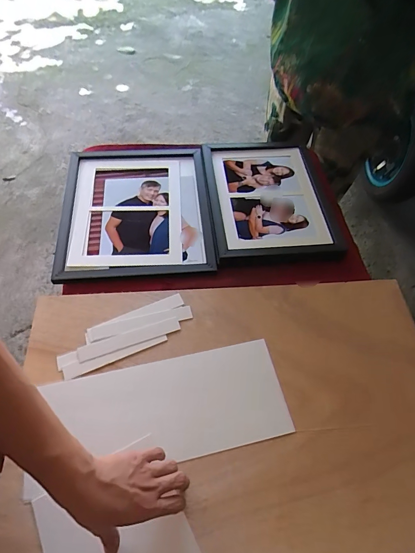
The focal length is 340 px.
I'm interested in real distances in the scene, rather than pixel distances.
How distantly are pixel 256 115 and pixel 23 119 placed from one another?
146.1 centimetres

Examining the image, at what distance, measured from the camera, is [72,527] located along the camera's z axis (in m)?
0.447

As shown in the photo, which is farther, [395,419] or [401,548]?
[395,419]

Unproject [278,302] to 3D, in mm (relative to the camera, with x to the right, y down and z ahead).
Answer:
(132, 49, 631)

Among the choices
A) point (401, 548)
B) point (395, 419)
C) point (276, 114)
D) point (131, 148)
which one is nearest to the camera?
point (401, 548)

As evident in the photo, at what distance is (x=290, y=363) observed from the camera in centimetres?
57.9

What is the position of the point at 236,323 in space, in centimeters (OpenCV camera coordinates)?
(5.3, 8.5, 61.4)

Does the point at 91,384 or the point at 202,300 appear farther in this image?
the point at 202,300

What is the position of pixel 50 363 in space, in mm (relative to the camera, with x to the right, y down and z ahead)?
(-261, 144, 567)

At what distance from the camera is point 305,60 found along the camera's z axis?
814mm

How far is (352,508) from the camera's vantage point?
47.6 cm

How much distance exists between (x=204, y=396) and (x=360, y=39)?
2.598ft

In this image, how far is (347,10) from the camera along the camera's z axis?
0.716 metres

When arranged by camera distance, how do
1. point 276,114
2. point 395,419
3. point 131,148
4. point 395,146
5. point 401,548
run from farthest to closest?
point 395,146 > point 276,114 > point 131,148 > point 395,419 > point 401,548

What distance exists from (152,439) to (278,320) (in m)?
0.289

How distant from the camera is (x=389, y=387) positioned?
558 mm

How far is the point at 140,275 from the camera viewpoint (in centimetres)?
64.7

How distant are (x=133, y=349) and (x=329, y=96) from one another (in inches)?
30.31

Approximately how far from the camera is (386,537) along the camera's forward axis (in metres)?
0.458

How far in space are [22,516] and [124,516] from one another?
0.165m

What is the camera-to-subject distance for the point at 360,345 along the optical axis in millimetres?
598

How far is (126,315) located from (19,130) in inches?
79.01

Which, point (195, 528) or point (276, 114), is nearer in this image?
point (195, 528)
